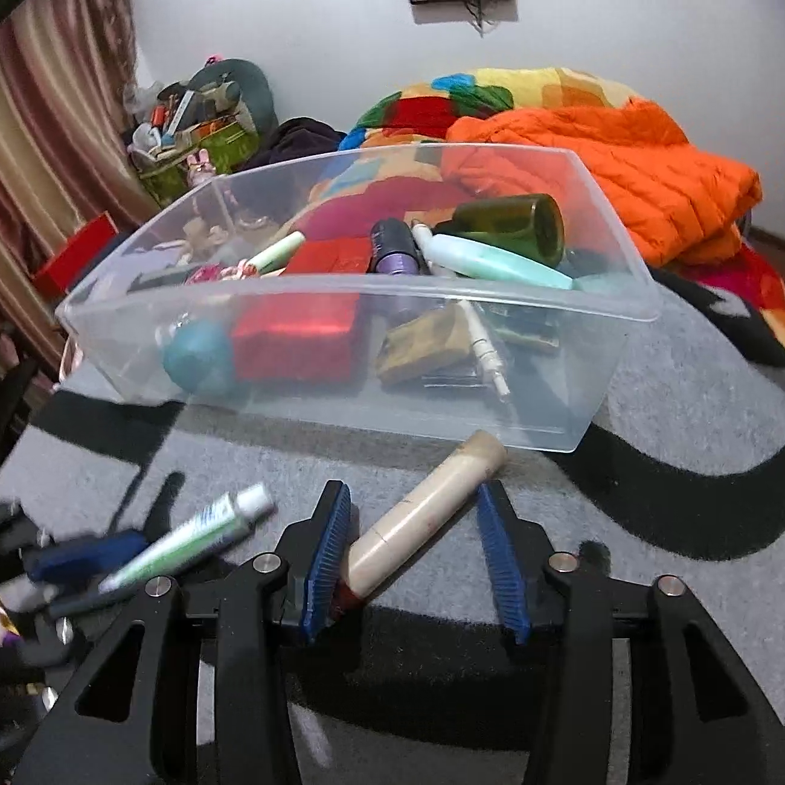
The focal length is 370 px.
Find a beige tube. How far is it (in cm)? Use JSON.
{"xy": [398, 535], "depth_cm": 10.8}
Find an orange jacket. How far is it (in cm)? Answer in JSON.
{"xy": [677, 197], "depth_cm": 29.1}
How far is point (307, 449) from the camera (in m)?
0.15
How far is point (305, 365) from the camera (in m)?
0.12
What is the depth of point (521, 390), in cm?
11.0
